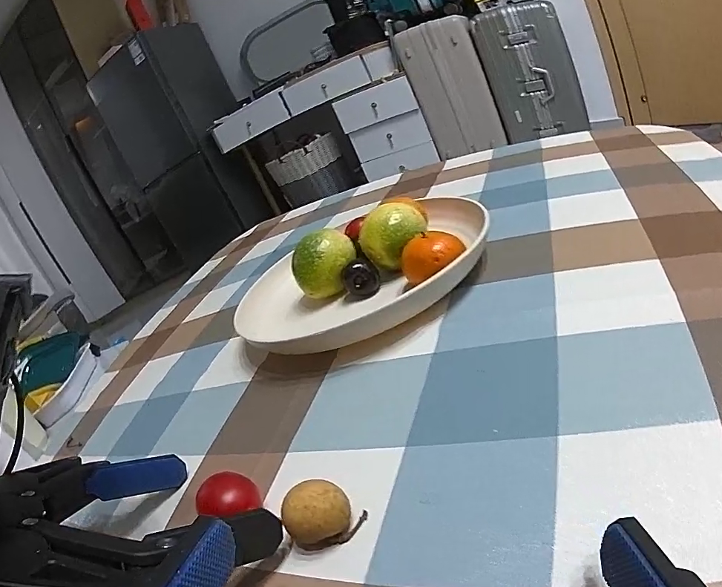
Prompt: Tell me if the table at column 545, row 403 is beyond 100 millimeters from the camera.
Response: yes

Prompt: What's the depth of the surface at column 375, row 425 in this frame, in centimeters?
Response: I'd say 21 centimeters.

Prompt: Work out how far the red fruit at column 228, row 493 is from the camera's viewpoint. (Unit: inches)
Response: Estimated at 7 inches.

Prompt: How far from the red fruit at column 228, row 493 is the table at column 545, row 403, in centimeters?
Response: It's about 14 centimeters.

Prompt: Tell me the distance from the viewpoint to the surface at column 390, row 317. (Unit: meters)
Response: It's about 0.25 meters away.

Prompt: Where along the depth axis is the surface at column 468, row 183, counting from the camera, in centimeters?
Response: Roughly 48 centimeters.

